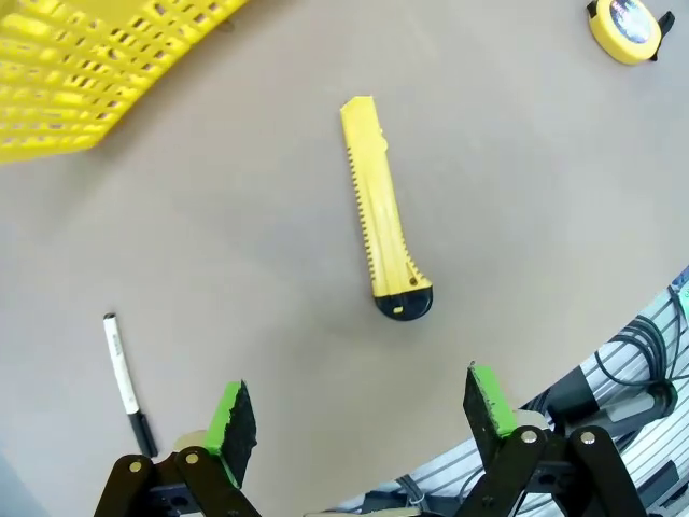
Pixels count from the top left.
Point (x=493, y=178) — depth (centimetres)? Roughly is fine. 24
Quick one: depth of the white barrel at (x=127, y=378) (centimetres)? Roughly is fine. 29
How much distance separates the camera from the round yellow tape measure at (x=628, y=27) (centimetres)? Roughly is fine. 19
